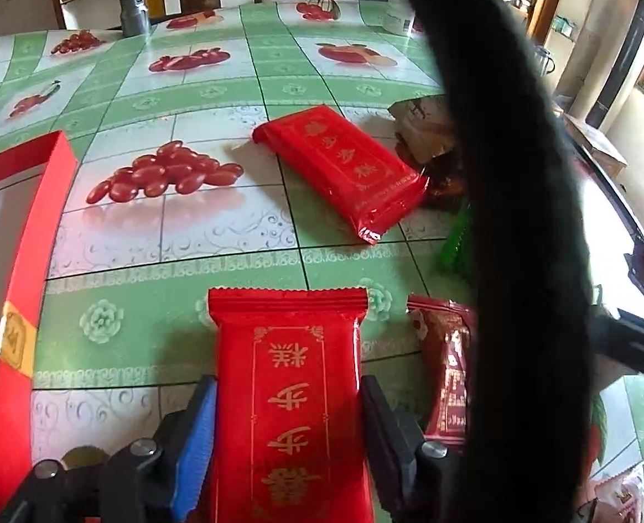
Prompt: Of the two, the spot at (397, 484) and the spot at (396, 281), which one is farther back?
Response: Comparing the spot at (396, 281) and the spot at (397, 484), the more distant object is the spot at (396, 281).

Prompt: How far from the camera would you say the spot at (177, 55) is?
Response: The camera sees the spot at (177, 55) at a depth of 31.5 centimetres.

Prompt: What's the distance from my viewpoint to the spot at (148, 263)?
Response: From where the picture was taken, the spot at (148, 263) is about 14.9 centimetres away.

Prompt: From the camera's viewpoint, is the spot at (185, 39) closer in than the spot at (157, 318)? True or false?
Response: false

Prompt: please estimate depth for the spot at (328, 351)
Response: Along the camera's viewing axis, the spot at (328, 351) is 11.5 centimetres out.

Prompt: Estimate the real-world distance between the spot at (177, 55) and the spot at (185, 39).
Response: The direct distance between the spot at (177, 55) and the spot at (185, 39) works out to 7.0 centimetres.

